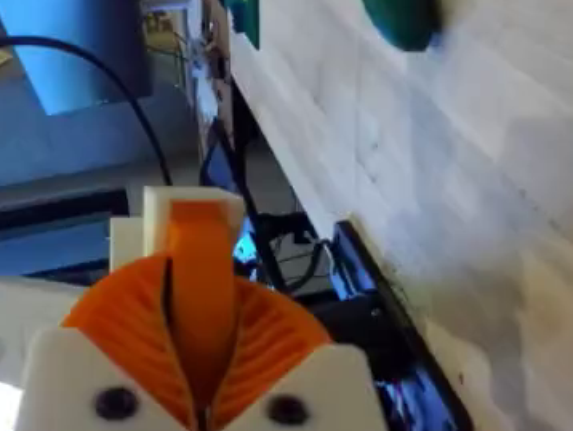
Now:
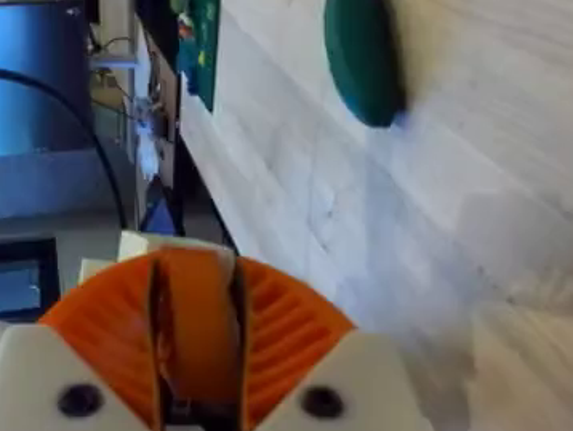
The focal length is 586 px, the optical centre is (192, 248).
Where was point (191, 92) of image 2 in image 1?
[236, 29]
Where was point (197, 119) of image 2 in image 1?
[245, 57]
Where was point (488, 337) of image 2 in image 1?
[534, 262]
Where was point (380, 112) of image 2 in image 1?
[414, 36]
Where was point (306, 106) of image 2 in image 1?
[346, 35]
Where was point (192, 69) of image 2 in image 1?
[236, 6]
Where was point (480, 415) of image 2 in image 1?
[530, 341]
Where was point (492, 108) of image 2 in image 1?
[527, 21]
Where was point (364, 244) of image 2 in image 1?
[410, 175]
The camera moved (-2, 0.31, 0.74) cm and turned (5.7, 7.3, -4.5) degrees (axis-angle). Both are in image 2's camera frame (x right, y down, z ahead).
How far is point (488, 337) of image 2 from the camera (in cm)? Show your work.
Match in image 1: (534, 262)
Lens distortion: small
Without the rotation = (534, 262) rotated by (-5.7, -7.3, 4.5) degrees = (439, 341)
Shift in x = 439 − 488 = -49 px
Pixels from centre = 439 − 192 = 247 px
Depth = (focal length × move right − pixels from centre × move ahead) / shift = (586 × (-2) − 247 × 0.74) / (-49) = (-1172 − 182.78) / (-49) = -1354.78 / (-49) = 27.6 cm
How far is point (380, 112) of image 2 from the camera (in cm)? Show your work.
Match in image 1: (414, 36)
Lens distortion: small
Without the rotation = (414, 36) rotated by (-5.7, -7.3, 4.5) degrees = (340, 121)
Shift in x = 340 − 380 = -40 px
Pixels from centre = 340 − 192 = 148 px
Depth = (focal length × move right − pixels from centre × move ahead) / shift = (586 × (-2) − 148 × 0.74) / (-40) = (-1172 − 109.52) / (-40) = -1281.52 / (-40) = 32.0 cm
